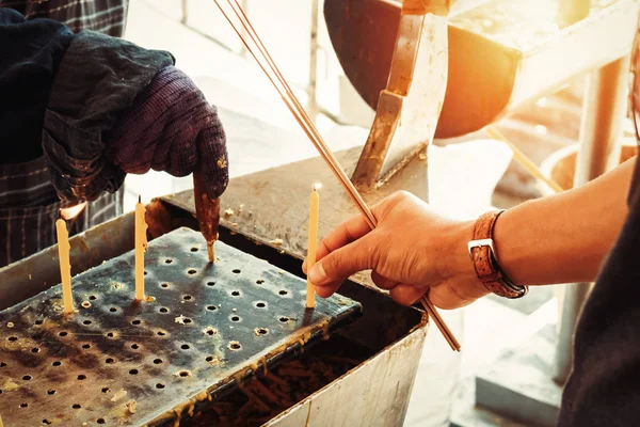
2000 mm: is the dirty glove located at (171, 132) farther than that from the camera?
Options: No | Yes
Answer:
No
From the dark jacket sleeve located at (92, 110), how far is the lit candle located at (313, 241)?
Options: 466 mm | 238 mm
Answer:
238 mm
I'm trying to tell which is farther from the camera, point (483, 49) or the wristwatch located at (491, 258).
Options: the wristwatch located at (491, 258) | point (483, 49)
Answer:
point (483, 49)
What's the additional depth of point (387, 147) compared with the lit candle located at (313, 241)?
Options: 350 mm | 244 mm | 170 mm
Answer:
244 mm
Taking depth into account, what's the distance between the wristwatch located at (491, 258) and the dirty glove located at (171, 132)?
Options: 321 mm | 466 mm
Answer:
321 mm
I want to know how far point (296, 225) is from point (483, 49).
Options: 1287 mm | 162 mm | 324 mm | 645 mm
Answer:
324 mm
